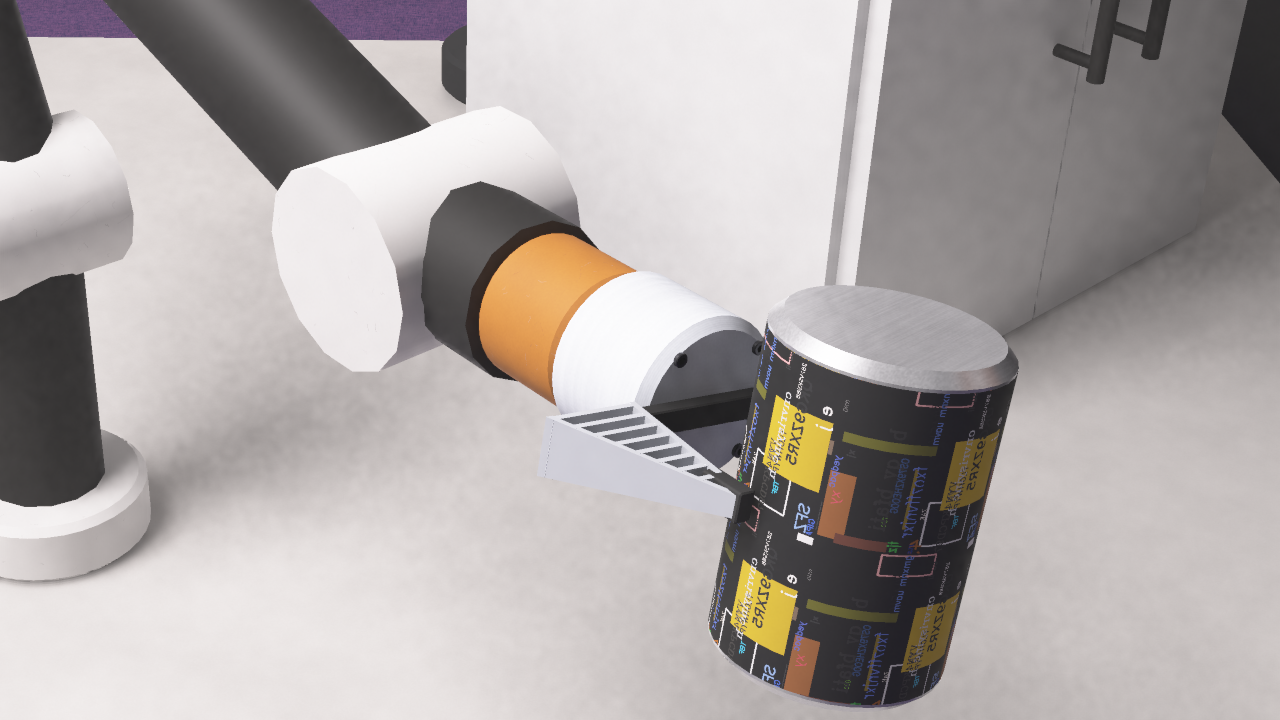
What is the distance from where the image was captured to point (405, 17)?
3.598 m

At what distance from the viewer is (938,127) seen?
1.142m

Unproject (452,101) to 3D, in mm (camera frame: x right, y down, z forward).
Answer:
(-149, -206, 1576)

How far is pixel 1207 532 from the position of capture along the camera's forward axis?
1133 millimetres

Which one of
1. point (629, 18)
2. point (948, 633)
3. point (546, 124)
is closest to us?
point (948, 633)

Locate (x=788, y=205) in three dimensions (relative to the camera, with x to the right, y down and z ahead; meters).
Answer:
(0.086, -0.090, 1.150)

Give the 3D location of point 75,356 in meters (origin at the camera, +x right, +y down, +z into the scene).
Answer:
(-0.287, -0.002, 1.006)

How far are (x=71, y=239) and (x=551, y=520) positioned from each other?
308 millimetres

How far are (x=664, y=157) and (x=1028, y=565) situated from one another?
332mm

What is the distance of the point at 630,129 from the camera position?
1.227 meters

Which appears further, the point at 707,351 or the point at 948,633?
the point at 707,351

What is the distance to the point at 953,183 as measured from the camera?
1180 mm

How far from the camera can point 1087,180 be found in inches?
51.15

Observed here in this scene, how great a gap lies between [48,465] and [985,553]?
50.7 cm

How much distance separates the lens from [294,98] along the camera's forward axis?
74.7cm

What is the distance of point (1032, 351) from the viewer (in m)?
1.295

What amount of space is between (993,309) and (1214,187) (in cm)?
33.4

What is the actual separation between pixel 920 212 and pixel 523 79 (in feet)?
0.935

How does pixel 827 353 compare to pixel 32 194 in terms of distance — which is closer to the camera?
pixel 827 353

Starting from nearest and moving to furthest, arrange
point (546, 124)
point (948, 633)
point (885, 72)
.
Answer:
point (948, 633) < point (885, 72) < point (546, 124)

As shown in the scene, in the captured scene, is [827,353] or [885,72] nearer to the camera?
[827,353]

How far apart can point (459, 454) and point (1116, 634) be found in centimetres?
38.5

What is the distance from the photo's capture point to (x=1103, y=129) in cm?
128.6
